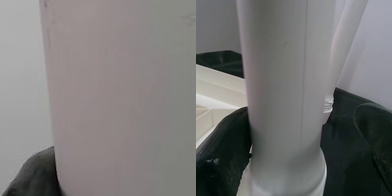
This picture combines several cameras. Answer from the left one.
Along the viewing direction, how far away is the loose white leg at <145, 105>?
[1] 1.2 inches
[2] 4.7 inches
[3] 2.4 inches
[4] 0.6 inches
Answer: [3]
Need depth of pixel <99, 43> from the camera.
[1] 4.1 inches
[2] 2.4 inches
Answer: [2]
distance pixel <73, 90> and the loose white leg at <145, 105>
Answer: 0.5 inches.
Give me the range from the camera to pixel <72, 191>.
[1] 1.3 inches
[2] 2.8 inches
Answer: [2]
Distance from pixel <99, 43> to pixel <122, 12>?
Answer: 0.2 inches.
Need depth of pixel <86, 145> from the camera.
[1] 5.0 inches
[2] 2.6 inches
Answer: [2]
